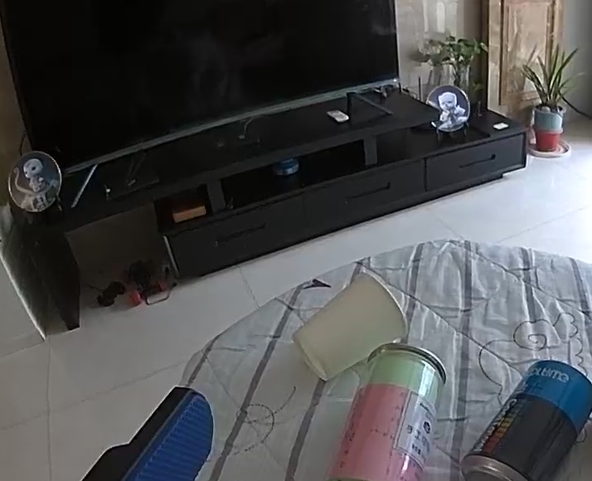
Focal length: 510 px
What's the depth to the blue-and-black can at [535, 437]?
1.0 ft

Where along the depth axis is the cream cup at [352, 325], counting from the camera?
1.5 ft

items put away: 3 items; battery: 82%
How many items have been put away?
3 items have been put away.

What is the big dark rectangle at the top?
It is a TV.

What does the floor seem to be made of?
Pale, shiny tiles

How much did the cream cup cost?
Can't tell from the photo

Which of the point at [136, 200] and the pink-and-green can at [385, 437] is at the greater distance from the camera?
the point at [136, 200]

